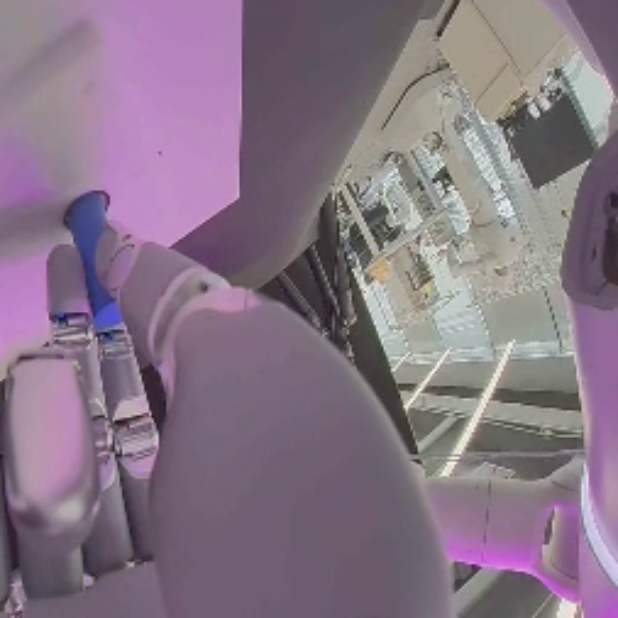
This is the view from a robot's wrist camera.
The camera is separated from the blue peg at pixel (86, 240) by 10 centimeters.
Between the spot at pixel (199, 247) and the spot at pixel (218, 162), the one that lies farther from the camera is the spot at pixel (199, 247).
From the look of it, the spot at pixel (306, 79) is 17 centimeters from the camera.
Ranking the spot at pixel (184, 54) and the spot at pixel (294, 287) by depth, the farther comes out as the spot at pixel (294, 287).
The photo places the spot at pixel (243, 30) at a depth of 11 centimeters.
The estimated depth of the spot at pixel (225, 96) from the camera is 14 centimeters.
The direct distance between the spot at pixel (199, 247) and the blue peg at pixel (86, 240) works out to 16 centimeters.
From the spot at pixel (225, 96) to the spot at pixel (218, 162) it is 5 centimeters.
